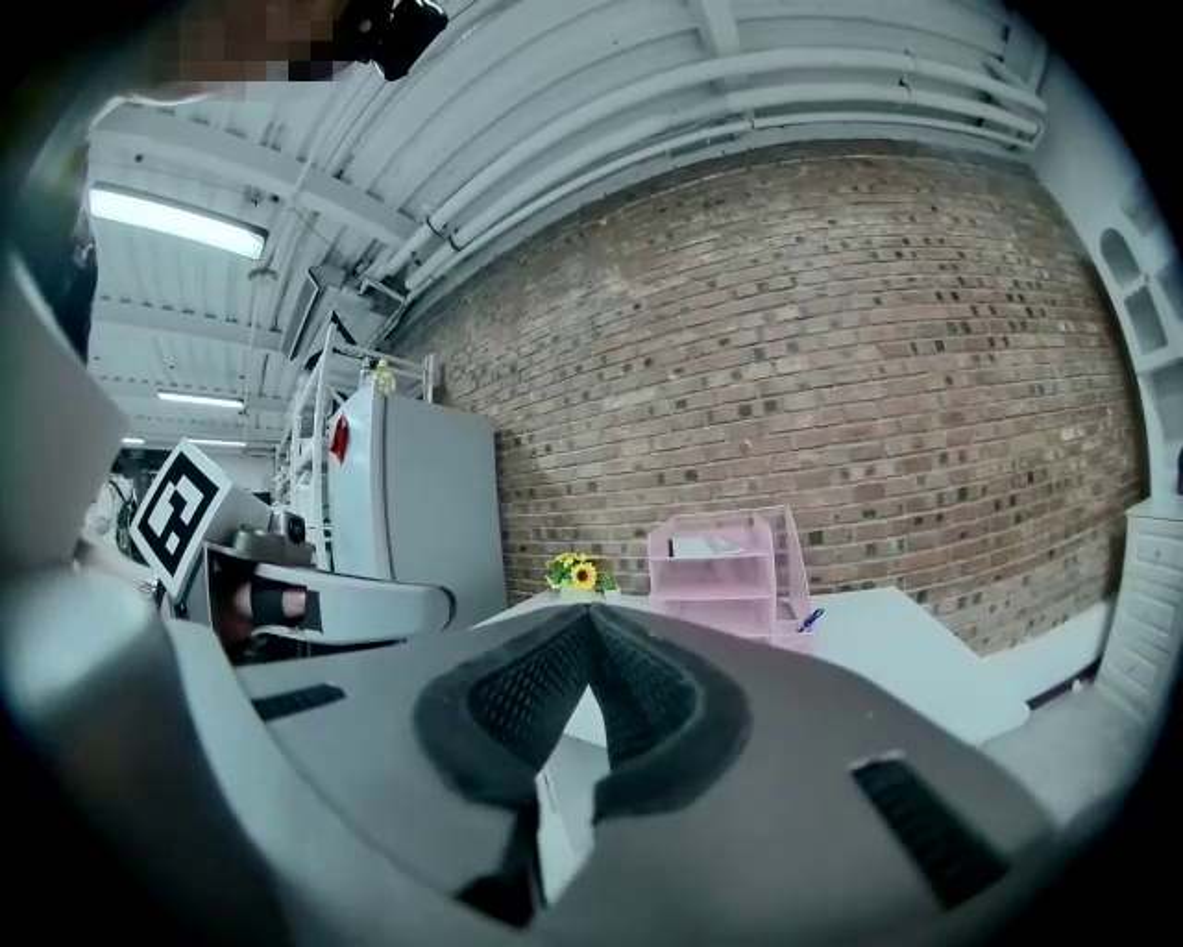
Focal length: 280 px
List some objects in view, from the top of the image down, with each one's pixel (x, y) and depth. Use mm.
gray refrigerator: [413, 485]; 810 mm
yellow sunflower: [583, 576]; 905 mm
pink desk organizer: [758, 587]; 438 mm

